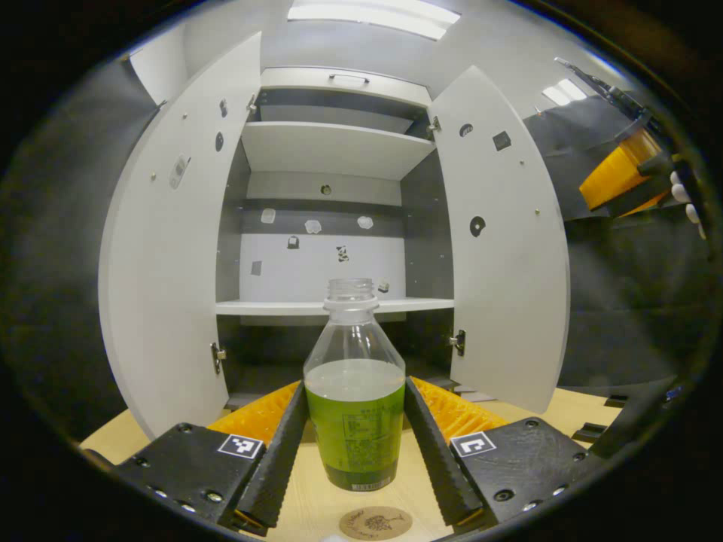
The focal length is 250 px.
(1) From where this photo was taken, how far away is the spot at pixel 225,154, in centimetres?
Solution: 32.5 centimetres.
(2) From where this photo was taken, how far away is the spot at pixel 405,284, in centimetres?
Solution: 74.6 centimetres.
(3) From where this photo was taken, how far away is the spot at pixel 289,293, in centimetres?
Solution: 63.8 centimetres.
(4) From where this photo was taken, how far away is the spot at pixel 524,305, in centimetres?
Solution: 30.1 centimetres.
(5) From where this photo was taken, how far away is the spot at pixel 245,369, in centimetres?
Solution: 50.5 centimetres.
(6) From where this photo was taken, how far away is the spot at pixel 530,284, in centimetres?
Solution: 29.2 centimetres.
